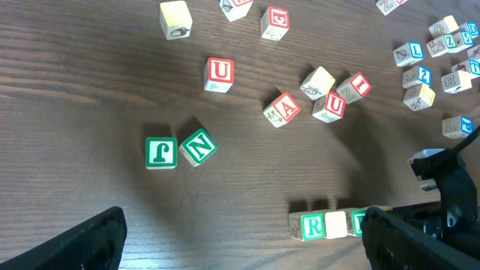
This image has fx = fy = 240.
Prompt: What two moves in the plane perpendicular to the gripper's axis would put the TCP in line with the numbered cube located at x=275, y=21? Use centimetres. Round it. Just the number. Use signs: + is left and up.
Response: [-4, 7]

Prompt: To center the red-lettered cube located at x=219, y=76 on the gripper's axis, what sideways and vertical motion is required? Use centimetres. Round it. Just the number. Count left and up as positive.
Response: [3, 1]

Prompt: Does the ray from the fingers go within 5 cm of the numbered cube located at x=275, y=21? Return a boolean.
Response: false

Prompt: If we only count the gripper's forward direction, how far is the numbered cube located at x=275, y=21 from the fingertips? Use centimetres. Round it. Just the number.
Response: 29

